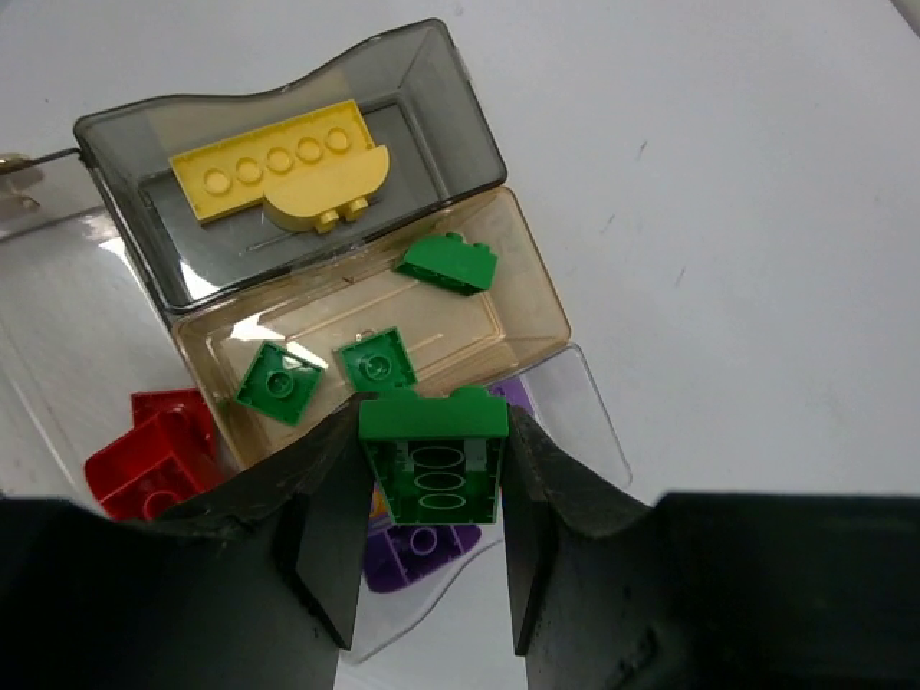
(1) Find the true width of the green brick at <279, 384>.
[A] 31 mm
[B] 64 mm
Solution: [A] 31 mm
